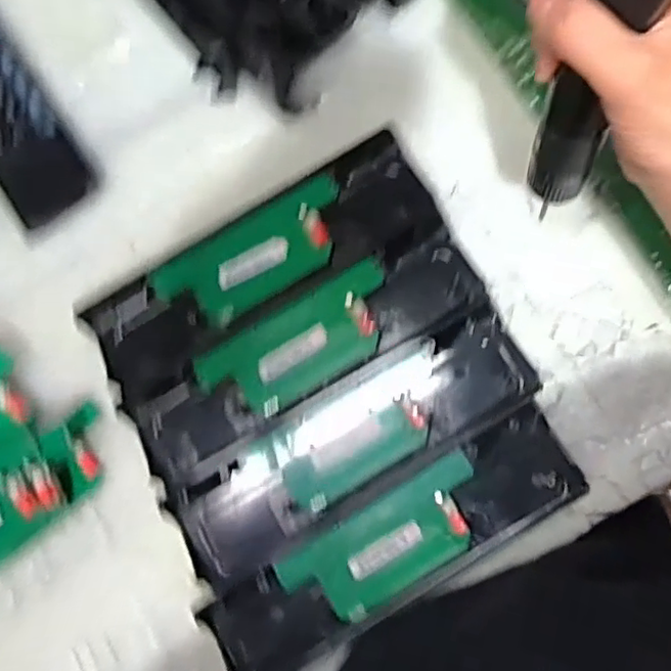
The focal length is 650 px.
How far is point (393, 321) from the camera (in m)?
0.42
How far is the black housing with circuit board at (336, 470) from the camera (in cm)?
41.8
